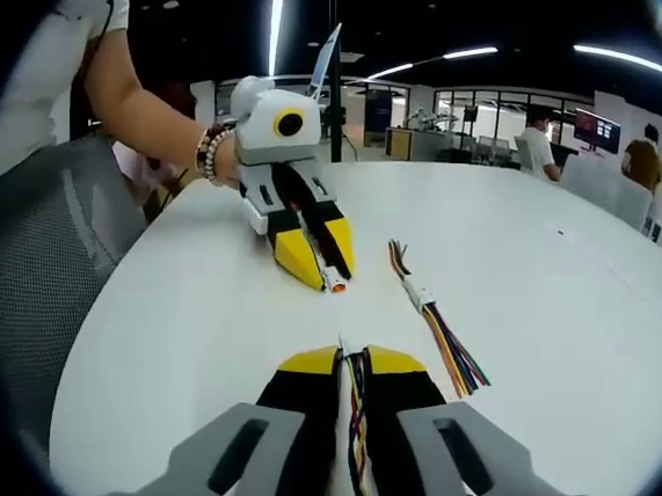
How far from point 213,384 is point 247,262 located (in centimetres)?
12.0

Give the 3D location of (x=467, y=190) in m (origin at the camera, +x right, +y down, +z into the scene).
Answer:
(0.272, -0.114, 0.426)

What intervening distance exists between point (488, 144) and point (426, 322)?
231.74 inches

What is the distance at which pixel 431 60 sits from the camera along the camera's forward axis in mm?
3893

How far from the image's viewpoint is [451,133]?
452.2 centimetres

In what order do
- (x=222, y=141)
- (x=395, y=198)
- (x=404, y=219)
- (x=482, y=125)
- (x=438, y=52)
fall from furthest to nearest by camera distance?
1. (x=482, y=125)
2. (x=438, y=52)
3. (x=395, y=198)
4. (x=404, y=219)
5. (x=222, y=141)

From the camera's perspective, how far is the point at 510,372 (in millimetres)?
99

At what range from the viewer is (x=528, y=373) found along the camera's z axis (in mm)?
95

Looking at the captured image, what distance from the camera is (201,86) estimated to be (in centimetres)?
486.8

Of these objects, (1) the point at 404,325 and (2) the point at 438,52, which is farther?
(2) the point at 438,52

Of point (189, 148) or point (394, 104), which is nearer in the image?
point (189, 148)

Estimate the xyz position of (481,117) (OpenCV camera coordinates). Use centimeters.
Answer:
(367.3, -322.9, 459.1)

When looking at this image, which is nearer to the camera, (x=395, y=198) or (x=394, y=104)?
(x=395, y=198)

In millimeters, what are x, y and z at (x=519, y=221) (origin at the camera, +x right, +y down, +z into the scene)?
(287, -38, 293)

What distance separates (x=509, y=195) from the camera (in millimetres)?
422

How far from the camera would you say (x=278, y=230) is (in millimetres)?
182

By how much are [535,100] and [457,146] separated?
8.167 ft

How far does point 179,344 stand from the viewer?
0.412 ft

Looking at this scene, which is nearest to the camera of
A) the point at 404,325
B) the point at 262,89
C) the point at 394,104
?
the point at 404,325

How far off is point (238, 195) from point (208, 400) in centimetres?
34.9

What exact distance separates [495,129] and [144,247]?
6517 mm

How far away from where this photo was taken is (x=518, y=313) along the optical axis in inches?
5.46

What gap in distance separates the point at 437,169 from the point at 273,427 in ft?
2.225
